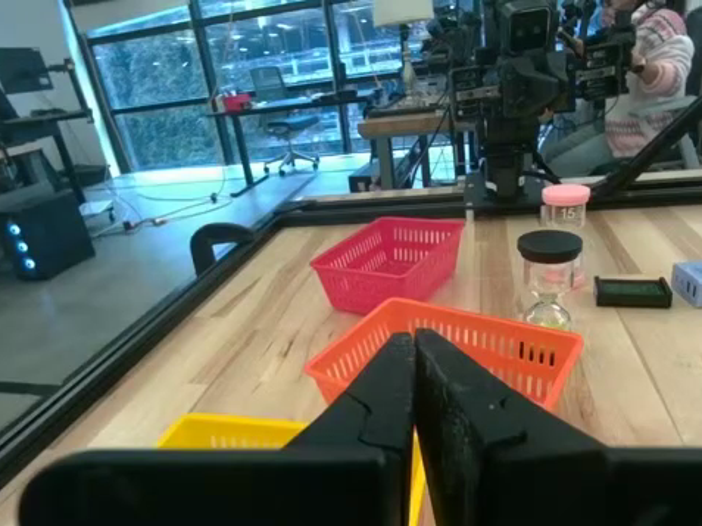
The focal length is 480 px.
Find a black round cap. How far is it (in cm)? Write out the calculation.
Location: (543, 245)
Opposite edges: (517, 246), (582, 246)
Size in the image = 582 - 517 = 65 px
True size ≈ 4.5 cm
Depth = focal length · true size / size in the image = 480 · 4.5 / 65 = 33.2 cm
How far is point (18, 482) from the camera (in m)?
0.332
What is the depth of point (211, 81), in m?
4.380
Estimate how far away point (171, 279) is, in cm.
303.9
